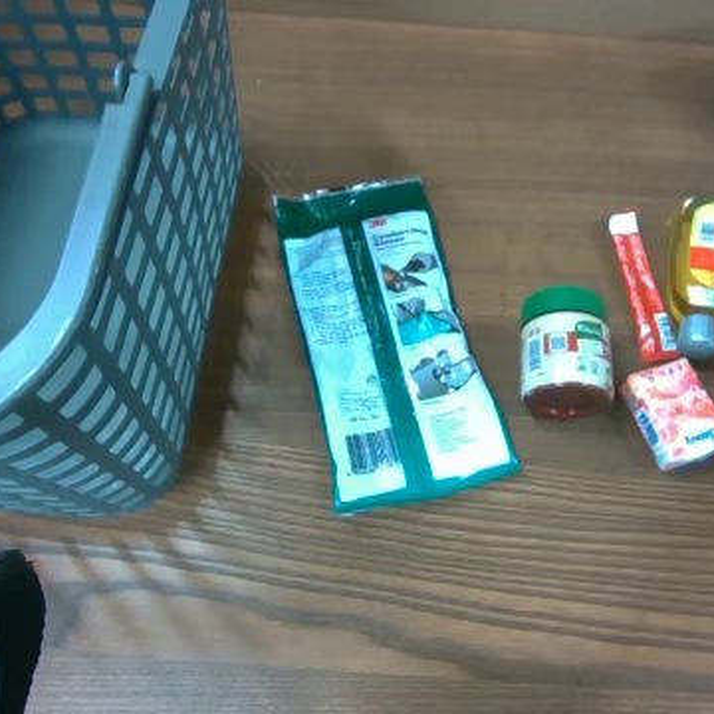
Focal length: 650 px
On a slide of this picture viewed from its reverse side, which way from the bottle near (711, 225) is the barcode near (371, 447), left or right? right
Cropping away the upper part of the picture bit by bit, which of the barcode or the bottle near (711, 225) is the last to remain? the barcode
Would a person facing the camera see the bottle near (711, 225) to the right of the barcode? no
If the photo is cropped starting at the lower edge, would the bottle near (711, 225) be removed before the teal packet near (411, 415)? no
Would recording the width of the bottle near (711, 225) in place of the width of the teal packet near (411, 415) overestimate or underestimate the true width of the teal packet near (411, 415)? underestimate
